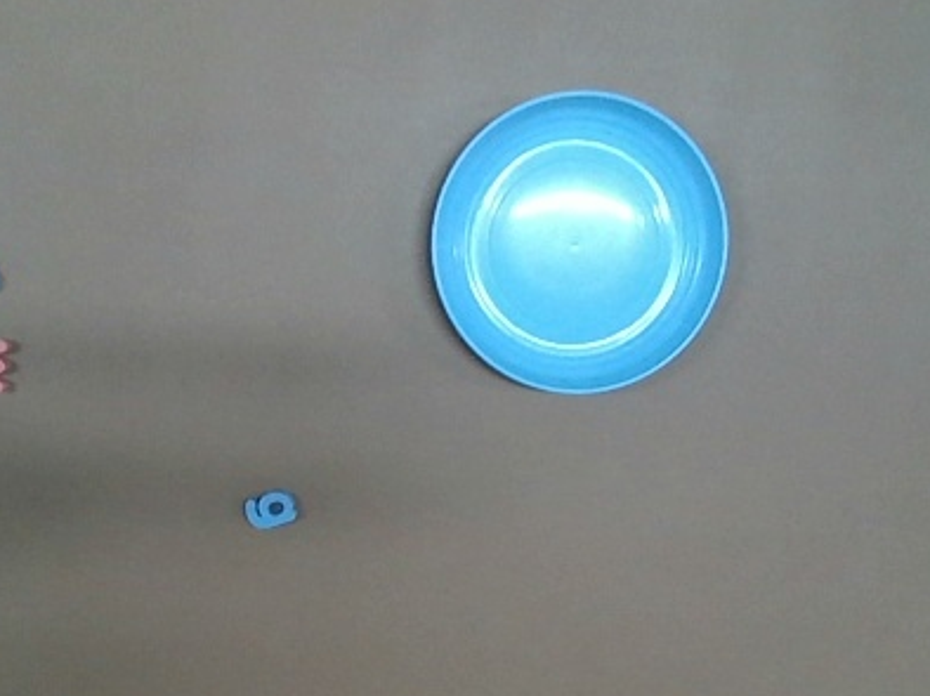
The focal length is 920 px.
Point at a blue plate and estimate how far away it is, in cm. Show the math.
Location: (579, 239)
Edge pixels: (579, 93), (579, 392)
Span in the image = 392 - 93 = 299 px
True span ≈ 19.6 cm
Distance = focal length × true span / span in the image = 920 × 19.6 / 299 = 60.3 cm
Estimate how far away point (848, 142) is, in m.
0.621
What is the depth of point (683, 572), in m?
0.669
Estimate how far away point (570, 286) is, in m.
0.620
